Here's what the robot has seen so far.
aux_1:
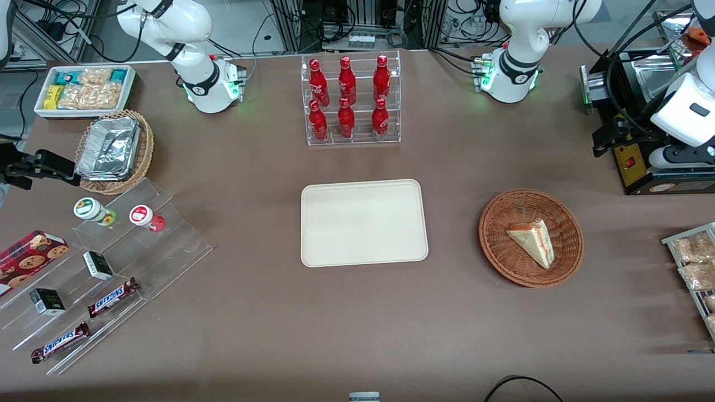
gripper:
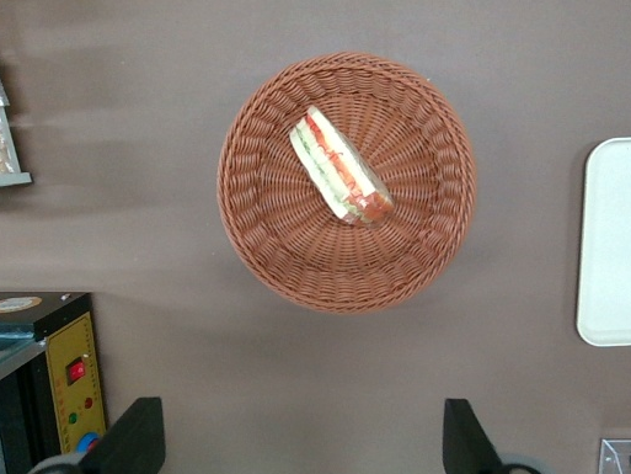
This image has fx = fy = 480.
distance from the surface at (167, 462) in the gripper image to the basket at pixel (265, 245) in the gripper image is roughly 14.3 in
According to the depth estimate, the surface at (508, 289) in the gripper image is 23.6 in from the camera.
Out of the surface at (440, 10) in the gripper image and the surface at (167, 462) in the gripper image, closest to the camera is the surface at (440, 10) in the gripper image.
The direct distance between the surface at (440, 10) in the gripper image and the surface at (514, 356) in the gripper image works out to 17.4 in.
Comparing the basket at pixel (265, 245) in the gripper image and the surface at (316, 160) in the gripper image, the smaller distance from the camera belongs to the surface at (316, 160) in the gripper image.
